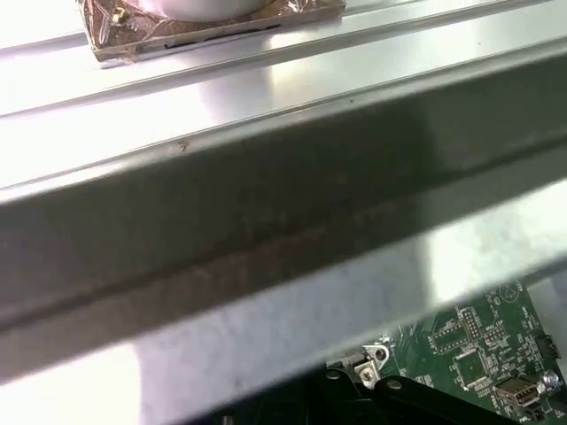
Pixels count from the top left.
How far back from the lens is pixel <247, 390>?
Looks like 11.7 cm.
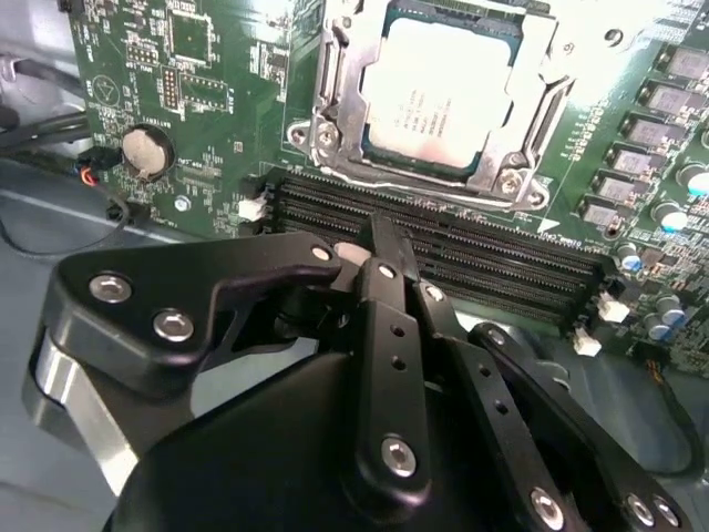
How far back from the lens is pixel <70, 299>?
Looks like 6.5 cm.
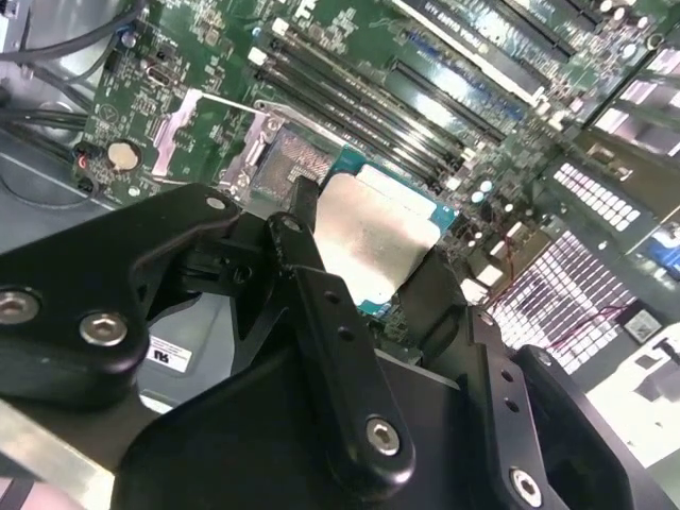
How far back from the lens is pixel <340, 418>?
Looks like 6.1 cm.
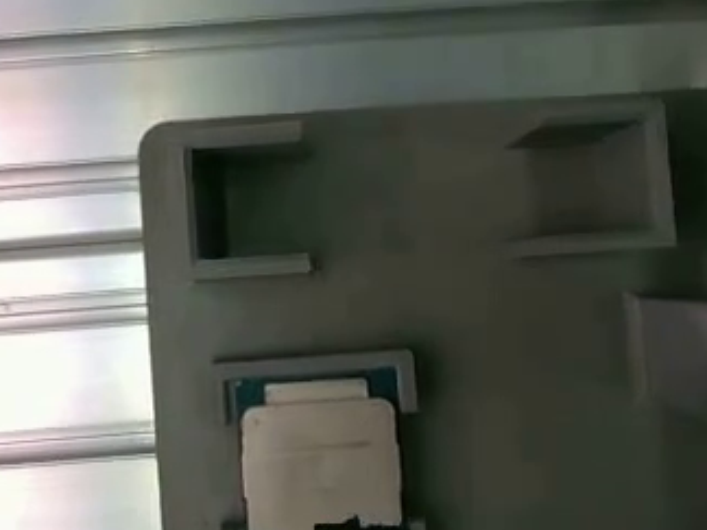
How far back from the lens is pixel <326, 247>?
Looks like 25.4 cm.
